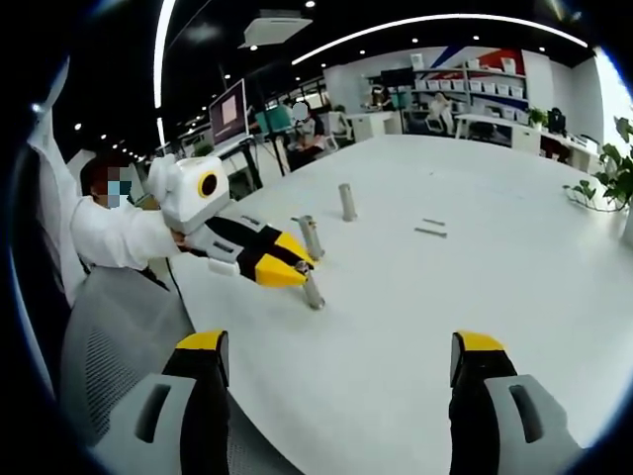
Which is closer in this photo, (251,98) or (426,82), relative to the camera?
(251,98)

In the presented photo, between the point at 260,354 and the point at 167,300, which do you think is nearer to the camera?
the point at 260,354

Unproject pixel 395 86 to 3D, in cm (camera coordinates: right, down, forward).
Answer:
(121.5, -284.7, 292.0)

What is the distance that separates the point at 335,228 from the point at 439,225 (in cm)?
17.6

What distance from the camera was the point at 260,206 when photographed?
537mm

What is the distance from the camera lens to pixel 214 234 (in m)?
0.20

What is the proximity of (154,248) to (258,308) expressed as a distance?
0.517 ft

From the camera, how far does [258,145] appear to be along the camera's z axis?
6.624 feet

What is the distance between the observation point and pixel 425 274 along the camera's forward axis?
235 mm

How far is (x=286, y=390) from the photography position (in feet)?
0.52

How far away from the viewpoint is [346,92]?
4.75 metres

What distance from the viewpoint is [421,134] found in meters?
3.50

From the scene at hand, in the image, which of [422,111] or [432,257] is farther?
[422,111]

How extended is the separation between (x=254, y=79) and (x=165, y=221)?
83.11 inches

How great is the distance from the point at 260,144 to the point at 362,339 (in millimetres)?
2302

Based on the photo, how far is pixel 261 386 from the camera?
16.3 centimetres

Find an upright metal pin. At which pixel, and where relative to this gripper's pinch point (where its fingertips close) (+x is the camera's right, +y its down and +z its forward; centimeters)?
[312, 290], offset (-2.1, -1.1, 9.3)

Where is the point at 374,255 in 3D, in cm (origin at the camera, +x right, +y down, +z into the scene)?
(6.3, 1.8, 28.5)
